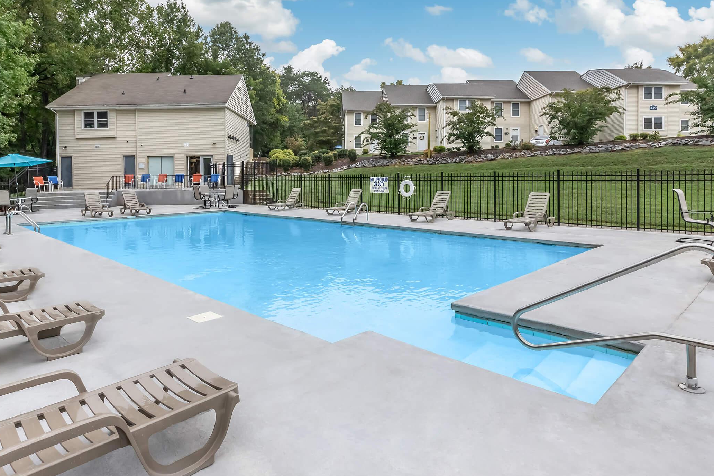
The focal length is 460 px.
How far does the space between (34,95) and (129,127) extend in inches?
408

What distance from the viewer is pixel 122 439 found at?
217 centimetres

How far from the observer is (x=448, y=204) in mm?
19953

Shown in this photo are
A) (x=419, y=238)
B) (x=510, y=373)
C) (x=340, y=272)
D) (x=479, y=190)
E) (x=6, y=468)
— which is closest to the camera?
(x=6, y=468)

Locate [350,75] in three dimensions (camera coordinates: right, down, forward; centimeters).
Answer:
(-102, -2650, 7373)

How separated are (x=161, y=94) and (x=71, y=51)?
8.68 meters

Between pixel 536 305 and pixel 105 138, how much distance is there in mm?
30573

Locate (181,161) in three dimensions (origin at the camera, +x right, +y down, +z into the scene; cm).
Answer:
(-1114, -487, 2863)

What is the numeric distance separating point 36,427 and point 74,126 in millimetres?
31305

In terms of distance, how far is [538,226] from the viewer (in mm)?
13845

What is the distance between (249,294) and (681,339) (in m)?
6.14

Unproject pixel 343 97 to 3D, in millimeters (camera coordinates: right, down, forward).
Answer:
(-1372, -13914, 44773)

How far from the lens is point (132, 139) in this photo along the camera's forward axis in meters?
28.3

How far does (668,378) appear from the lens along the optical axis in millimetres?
3499

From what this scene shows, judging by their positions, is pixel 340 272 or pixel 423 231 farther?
pixel 423 231

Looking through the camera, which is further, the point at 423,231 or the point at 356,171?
the point at 356,171

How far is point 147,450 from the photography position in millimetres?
2154

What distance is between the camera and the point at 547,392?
329 centimetres

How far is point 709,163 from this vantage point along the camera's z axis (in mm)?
21845

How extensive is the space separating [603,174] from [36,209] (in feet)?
83.0

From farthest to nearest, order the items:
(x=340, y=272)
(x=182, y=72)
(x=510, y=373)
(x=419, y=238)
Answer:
(x=182, y=72) > (x=419, y=238) > (x=340, y=272) > (x=510, y=373)

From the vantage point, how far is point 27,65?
24352 mm

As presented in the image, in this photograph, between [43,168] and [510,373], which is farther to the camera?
[43,168]
